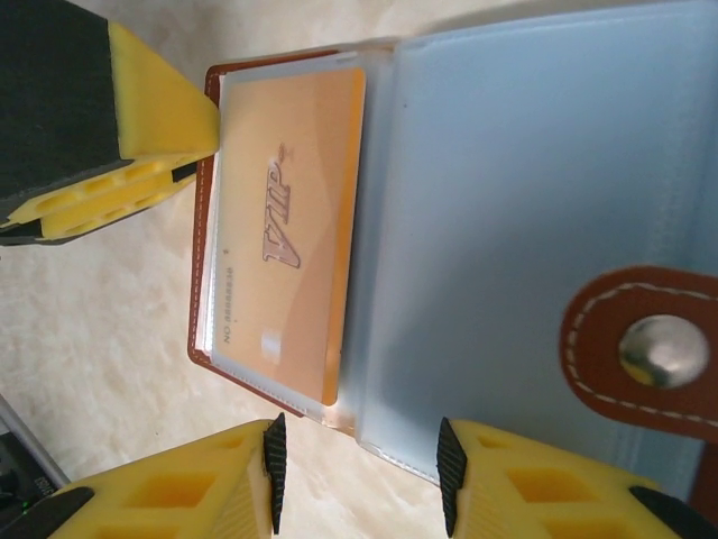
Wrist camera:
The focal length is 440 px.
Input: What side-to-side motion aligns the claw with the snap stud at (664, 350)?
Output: right 4.1 centimeters
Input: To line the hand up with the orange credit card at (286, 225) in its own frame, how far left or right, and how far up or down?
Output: left 2.0 centimeters, up 3.2 centimeters
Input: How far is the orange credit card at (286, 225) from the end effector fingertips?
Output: 6.0 centimeters
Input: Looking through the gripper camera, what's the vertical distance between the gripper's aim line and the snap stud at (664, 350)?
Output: up 3.7 centimeters
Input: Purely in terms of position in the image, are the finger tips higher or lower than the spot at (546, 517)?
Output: higher
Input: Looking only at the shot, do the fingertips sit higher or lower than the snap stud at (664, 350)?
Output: lower
